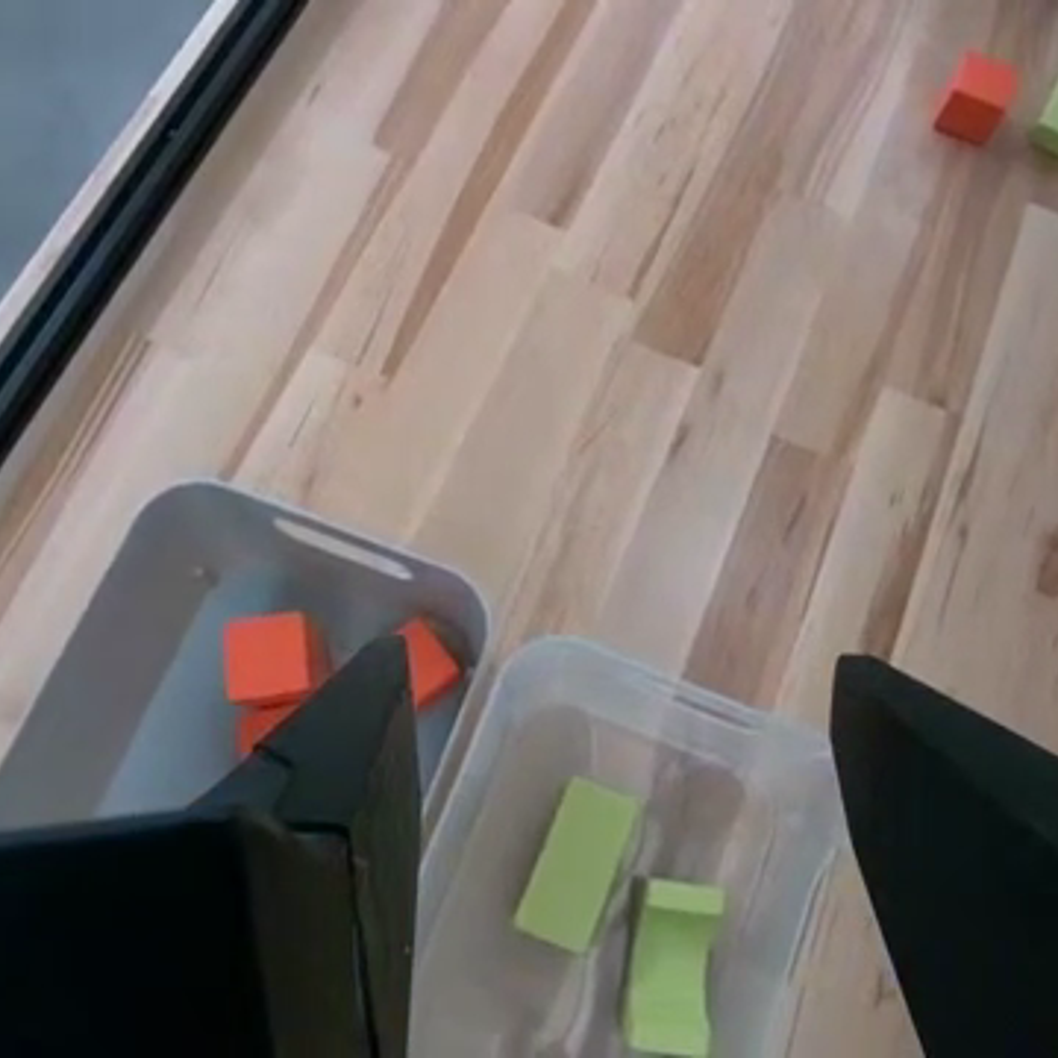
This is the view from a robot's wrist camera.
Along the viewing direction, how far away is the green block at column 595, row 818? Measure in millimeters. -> Estimated at 386 millimeters.
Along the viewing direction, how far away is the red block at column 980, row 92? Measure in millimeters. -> Estimated at 514 millimeters.
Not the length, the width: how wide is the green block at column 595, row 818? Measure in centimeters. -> Close to 3.2 centimeters.
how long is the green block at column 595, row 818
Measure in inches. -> close to 2.5 inches
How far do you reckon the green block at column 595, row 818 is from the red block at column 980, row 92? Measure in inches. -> The distance is about 17.0 inches.
